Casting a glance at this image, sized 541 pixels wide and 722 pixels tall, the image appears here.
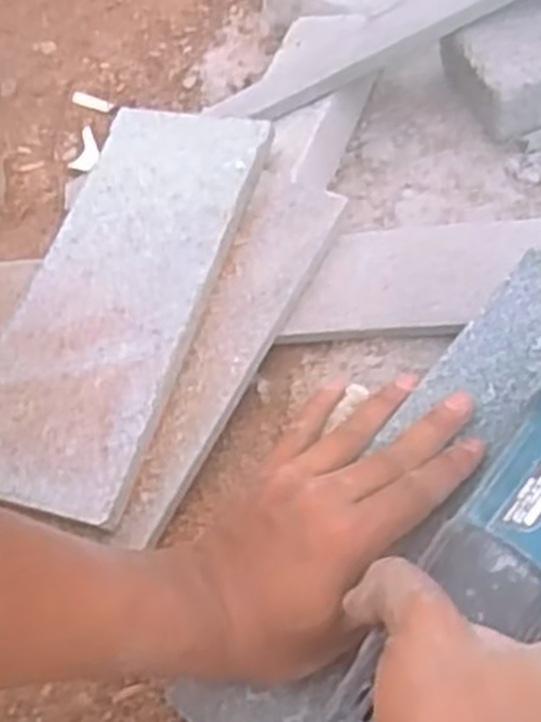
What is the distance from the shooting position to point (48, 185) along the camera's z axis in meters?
0.745

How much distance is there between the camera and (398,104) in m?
0.692

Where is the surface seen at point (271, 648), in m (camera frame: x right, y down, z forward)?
(0.001, 0.126, 0.401)

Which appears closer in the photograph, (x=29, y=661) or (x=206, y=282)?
(x=29, y=661)

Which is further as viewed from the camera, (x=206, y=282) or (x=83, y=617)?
(x=206, y=282)

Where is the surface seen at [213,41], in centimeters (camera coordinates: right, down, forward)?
(-5.2, -28.9, 78.6)

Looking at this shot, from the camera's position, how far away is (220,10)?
809 millimetres

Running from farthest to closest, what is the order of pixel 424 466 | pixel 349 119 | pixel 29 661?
1. pixel 349 119
2. pixel 424 466
3. pixel 29 661

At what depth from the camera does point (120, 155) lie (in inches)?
25.56

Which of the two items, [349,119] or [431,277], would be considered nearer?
[431,277]

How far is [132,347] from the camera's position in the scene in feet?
1.886

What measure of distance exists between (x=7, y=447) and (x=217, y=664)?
0.230 meters

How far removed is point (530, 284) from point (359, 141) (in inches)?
10.43

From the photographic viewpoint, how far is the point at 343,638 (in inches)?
16.24

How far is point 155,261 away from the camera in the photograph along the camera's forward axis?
0.601 meters

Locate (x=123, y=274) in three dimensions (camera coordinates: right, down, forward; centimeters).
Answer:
(-9.8, -5.9, 60.2)

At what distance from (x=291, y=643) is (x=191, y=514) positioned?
17.7 cm

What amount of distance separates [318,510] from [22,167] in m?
0.478

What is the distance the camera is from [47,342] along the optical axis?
59.3 centimetres

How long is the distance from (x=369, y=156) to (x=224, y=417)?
0.248 meters

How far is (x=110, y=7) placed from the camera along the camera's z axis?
2.732 ft

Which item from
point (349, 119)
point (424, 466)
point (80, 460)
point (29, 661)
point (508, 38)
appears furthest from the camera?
point (349, 119)

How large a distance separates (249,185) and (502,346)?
235 millimetres
